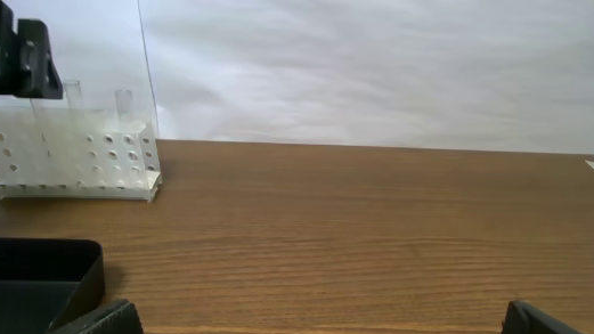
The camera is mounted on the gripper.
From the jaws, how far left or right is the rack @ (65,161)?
Close to 12.4 inches left.
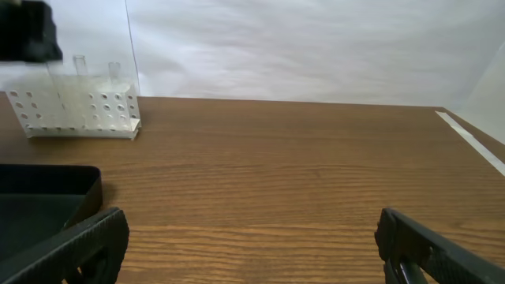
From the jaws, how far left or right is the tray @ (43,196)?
Close to 10.8 inches left.
